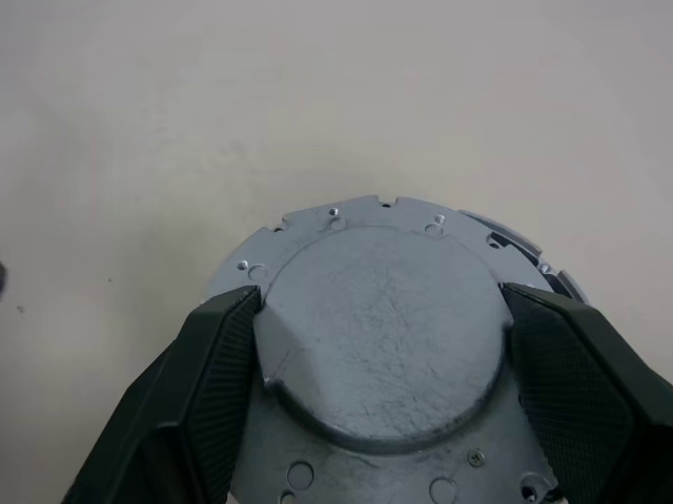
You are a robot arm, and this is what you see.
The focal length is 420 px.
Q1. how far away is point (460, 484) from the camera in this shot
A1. 7.3 cm

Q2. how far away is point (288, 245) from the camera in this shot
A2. 10.8 cm

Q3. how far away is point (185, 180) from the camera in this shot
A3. 16.5 cm

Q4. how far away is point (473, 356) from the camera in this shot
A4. 8.4 cm

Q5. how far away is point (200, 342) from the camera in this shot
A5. 6.9 cm

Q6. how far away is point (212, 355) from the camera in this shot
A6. 6.7 cm

